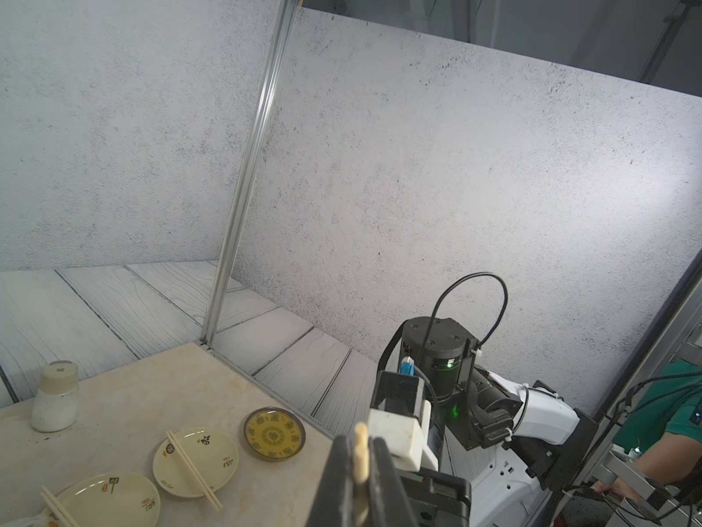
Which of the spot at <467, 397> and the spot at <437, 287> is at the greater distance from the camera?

the spot at <437, 287>

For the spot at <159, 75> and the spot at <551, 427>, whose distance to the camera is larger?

the spot at <159, 75>

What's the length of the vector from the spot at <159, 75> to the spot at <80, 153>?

roughly 200 mm

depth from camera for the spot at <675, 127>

roughly 541 mm

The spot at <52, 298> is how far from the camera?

roughly 562 mm

